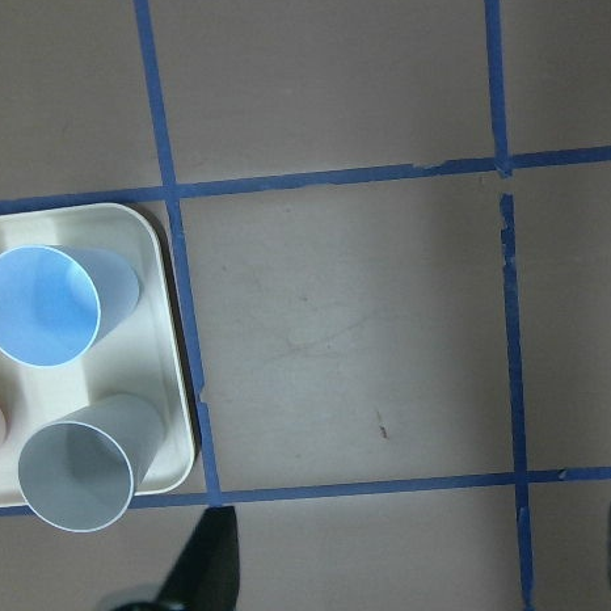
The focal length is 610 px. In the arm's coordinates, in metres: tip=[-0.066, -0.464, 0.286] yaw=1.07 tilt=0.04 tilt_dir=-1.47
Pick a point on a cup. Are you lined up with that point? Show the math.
Cup: at (49, 299)
Going straight down, the gripper lands at: (403, 323)
Error right in the picture ≈ -0.249 m
Error up in the picture ≈ 0.028 m
Picture right, in the arm's axes = (cos(yaw), sin(yaw)) = (cos(1.07), sin(1.07)) = (0.480, 0.877)
Picture up, in the arm's axes = (-sin(yaw), cos(yaw)) = (-0.877, 0.480)
Move = error right × picture right + error up × picture up = -0.249 × (0.480, 0.877) + 0.028 × (-0.877, 0.480) = (-0.144, -0.205) m
Goal = tip + move = (-0.066, -0.464) + (-0.144, -0.205) = (-0.210, -0.669) m
Distance to move = √((-0.144)² + (-0.205)²) = 0.251 m
Lined up (within 0.02 m)? 0.251 ≥ 0.02, so no
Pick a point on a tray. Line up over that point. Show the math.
Tray: at (134, 361)
Going straight down, the gripper lands at: (403, 323)
Error right in the picture ≈ -0.203 m
Error up in the picture ≈ -0.025 m
Picture right, in the arm's axes = (cos(yaw), sin(yaw)) = (cos(1.07), sin(1.07)) = (0.480, 0.877)
Picture up, in the arm's axes = (-sin(yaw), cos(yaw)) = (-0.877, 0.480)
Move = error right × picture right + error up × picture up = -0.203 × (0.480, 0.877) + (-0.025) × (-0.877, 0.480) = (-0.076, -0.190) m
Goal = tip + move = (-0.066, -0.464) + (-0.076, -0.190) = (-0.142, -0.654) m
Distance to move = √((-0.076)² + (-0.190)²) = 0.205 m
Lined up before moving (within 0.02 m)? 0.205 ≥ 0.02, so no
